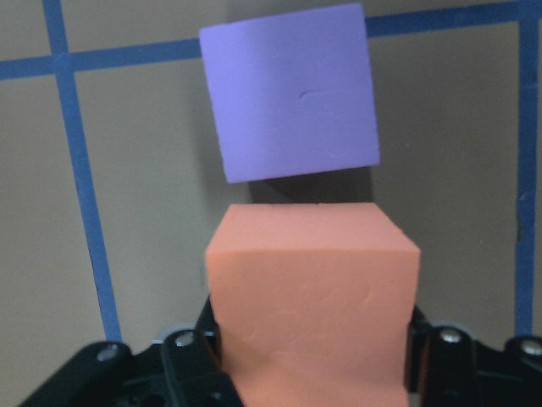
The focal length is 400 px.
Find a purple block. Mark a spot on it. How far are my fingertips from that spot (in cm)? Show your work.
Where the fingertips would meet: pixel (306, 298), depth ≈ 15.9 cm
Purple block: pixel (290, 89), depth ≈ 14.6 cm
Forward = object depth − fingertip depth = 14.6 − 15.9 = -1.3 cm
Right of the fingertips ≈ -0.7 cm
Down from the fingertips ≈ -8.0 cm
Total distance = √(forward² + right² + down²) = √((-1.3)² + (-0.7)² + (-8.0)²) = 8.1 cm
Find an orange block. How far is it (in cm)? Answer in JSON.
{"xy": [313, 298], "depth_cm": 11.8}
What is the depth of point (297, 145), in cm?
14.9
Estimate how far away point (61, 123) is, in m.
0.214
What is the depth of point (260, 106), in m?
0.148
